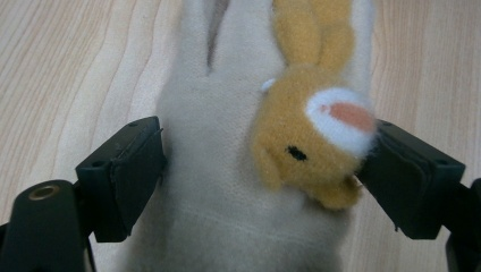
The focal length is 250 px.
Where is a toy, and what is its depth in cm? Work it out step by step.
Pixel: (314, 127)
Edge pixels: (267, 93), (370, 109)
Span in the image = √((370 - 267)² + (109 - 93)²) = 104 px
Real span ≈ 2.9 cm
Distance from the camera = focal length × real span / span in the image = 250 × 2.9 / 104 = 7.0 cm
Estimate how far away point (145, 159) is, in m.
0.075
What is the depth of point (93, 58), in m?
0.132
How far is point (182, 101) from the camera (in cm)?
8.4
